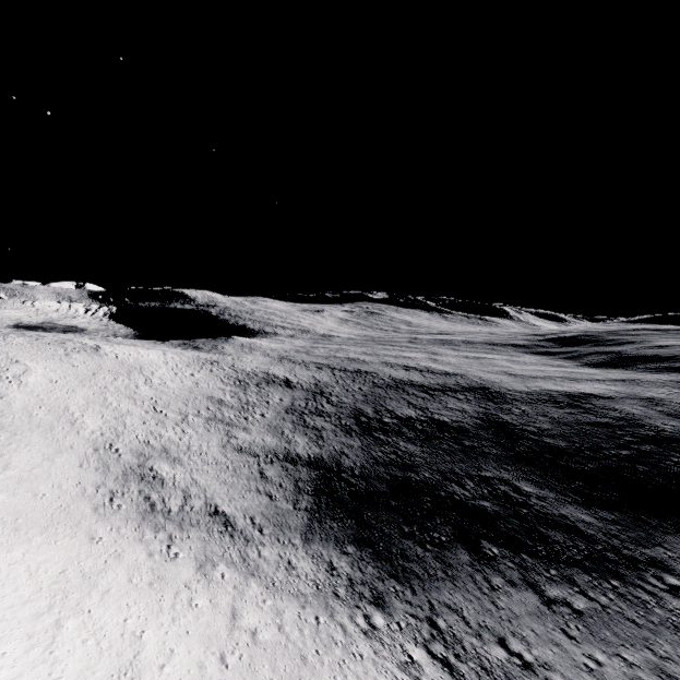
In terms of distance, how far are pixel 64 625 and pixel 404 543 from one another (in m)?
25.9

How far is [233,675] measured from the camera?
62.3 feet

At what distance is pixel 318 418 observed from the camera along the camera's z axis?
5866cm

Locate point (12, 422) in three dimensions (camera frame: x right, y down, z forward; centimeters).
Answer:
(-3443, 889, 3652)

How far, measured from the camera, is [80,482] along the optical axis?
32993 mm

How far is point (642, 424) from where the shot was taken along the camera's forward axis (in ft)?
175

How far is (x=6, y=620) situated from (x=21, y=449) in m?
20.7

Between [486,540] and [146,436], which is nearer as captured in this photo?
[486,540]

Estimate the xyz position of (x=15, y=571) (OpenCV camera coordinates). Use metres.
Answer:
(-20.74, 14.91, 22.08)

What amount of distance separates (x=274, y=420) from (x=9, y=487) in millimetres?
32035

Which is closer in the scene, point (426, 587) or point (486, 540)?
point (426, 587)

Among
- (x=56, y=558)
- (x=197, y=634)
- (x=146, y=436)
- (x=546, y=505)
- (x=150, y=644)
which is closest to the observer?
(x=150, y=644)

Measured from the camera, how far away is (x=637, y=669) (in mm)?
20352

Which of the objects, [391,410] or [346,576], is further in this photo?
[391,410]

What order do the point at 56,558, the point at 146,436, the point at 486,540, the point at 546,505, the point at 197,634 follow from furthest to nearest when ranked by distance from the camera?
the point at 146,436 → the point at 546,505 → the point at 486,540 → the point at 56,558 → the point at 197,634

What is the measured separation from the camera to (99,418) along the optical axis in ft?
143

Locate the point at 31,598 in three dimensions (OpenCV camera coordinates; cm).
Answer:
(-1840, 1550, 2052)

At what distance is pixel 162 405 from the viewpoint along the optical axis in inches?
2057

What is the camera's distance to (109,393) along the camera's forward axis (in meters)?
49.7

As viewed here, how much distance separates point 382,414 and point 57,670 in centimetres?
5037

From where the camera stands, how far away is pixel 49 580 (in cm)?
2246

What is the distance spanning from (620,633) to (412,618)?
1351 cm

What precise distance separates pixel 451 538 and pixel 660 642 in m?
14.9
